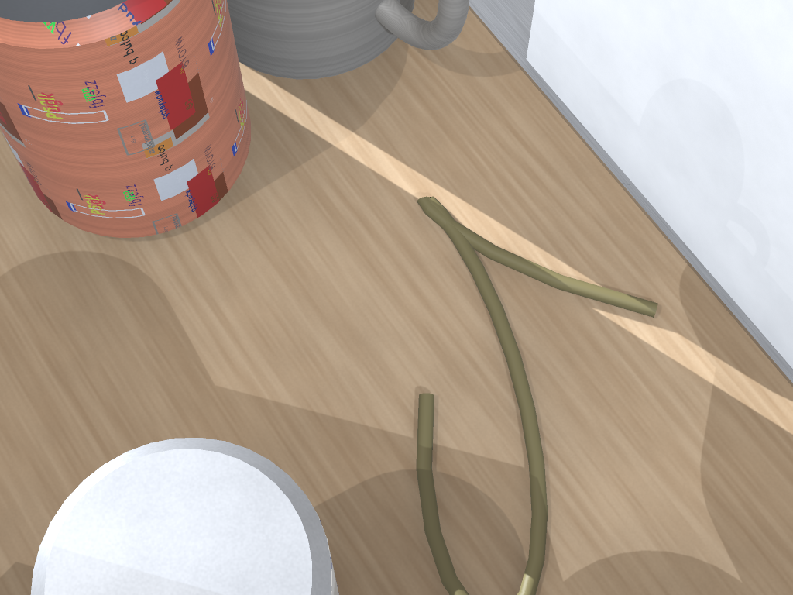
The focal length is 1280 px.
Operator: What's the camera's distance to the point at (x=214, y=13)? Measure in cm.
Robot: ~37.7cm.
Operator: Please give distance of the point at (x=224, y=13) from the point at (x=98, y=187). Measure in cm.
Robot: ~7.0cm.
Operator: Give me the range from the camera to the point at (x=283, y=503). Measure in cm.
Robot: ~28.4cm.
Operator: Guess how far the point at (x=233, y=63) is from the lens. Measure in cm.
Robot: ~41.2cm.
